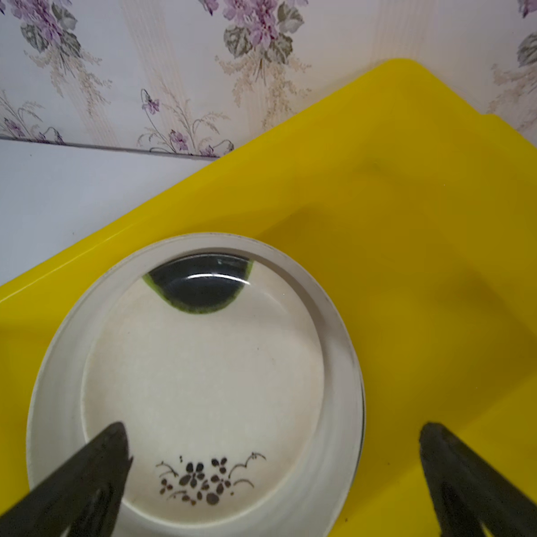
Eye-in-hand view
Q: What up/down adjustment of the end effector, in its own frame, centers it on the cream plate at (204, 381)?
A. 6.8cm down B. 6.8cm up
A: A.
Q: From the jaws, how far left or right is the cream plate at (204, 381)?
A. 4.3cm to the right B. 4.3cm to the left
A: B.
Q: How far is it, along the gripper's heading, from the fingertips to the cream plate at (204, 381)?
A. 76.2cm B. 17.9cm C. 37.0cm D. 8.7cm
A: D.
